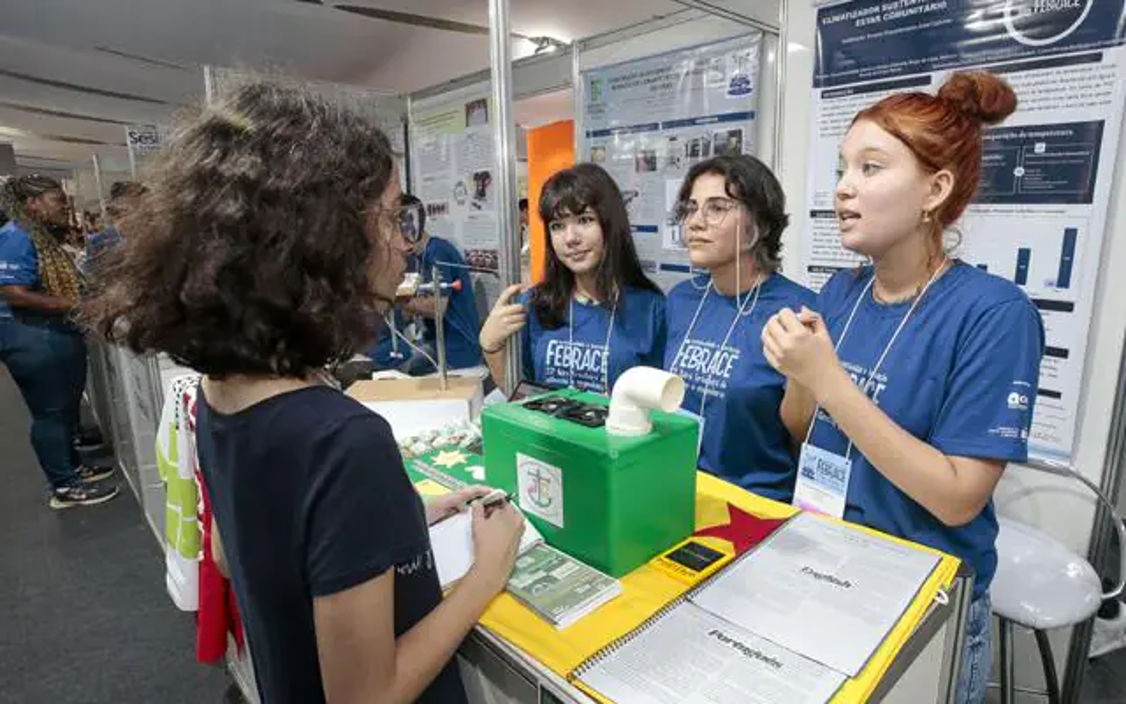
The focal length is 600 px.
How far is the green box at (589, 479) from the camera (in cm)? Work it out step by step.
Opposite edges: (484, 481), (696, 481)
Physical size ≈ 30.4 cm
Size in pixels = 696 − 484 = 212 px
Depth = focal length × physical size / size in pixels = 600 × 30.4 / 212 = 86.0 cm
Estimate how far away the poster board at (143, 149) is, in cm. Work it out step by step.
Opposite edges: (142, 125), (142, 180)
Physical size ≈ 29.1 cm
Size in pixels = 180 − 125 = 55 px
Depth = focal length × physical size / size in pixels = 600 × 29.1 / 55 = 317.5 cm
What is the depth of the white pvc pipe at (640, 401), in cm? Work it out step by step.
Opposite edges: (610, 399), (683, 399)
Physical size ≈ 10.3 cm
Size in pixels = 683 − 610 = 73 px
Depth = focal length × physical size / size in pixels = 600 × 10.3 / 73 = 84.7 cm
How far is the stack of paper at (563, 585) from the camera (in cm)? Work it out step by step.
Opposite edges: (520, 554), (611, 599)
Physical size ≈ 13.6 cm
Size in pixels = √((611 − 520)² + (599 − 554)²) = 102 px
Depth = focal length × physical size / size in pixels = 600 × 13.6 / 102 = 80.0 cm
